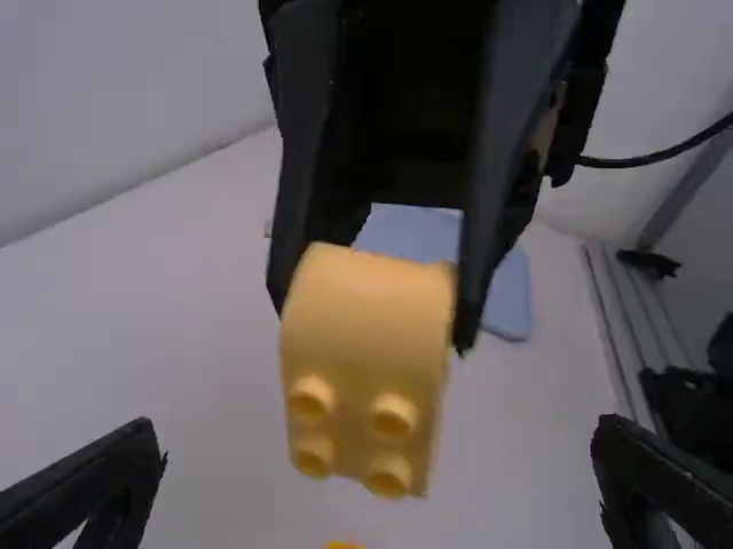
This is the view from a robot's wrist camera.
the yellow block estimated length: 0.044 m
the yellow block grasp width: 0.030 m
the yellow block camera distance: 0.078 m
